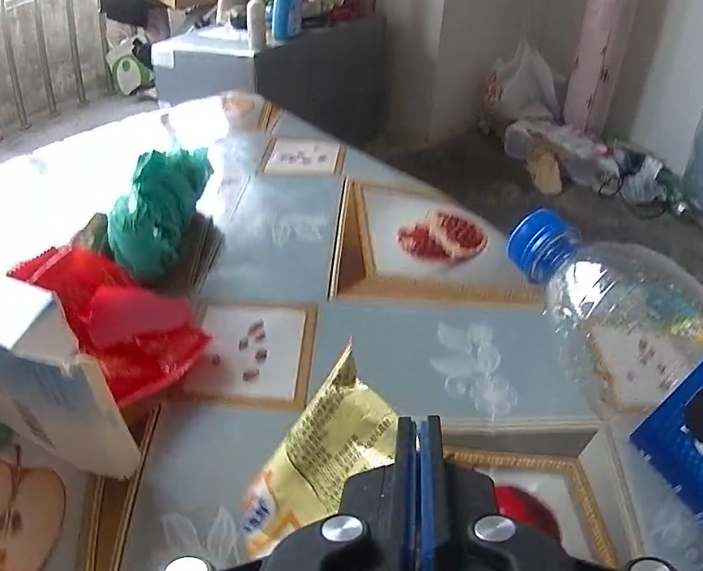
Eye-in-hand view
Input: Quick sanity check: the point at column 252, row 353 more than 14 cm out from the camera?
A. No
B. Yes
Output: B. Yes
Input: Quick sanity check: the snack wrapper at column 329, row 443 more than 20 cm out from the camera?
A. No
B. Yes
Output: A. No
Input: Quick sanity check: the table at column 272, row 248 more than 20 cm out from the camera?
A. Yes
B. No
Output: A. Yes
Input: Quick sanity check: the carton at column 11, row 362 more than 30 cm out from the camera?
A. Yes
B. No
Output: B. No
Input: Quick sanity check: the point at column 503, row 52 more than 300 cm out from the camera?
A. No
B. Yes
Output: A. No
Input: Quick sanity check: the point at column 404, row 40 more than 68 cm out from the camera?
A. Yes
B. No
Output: A. Yes
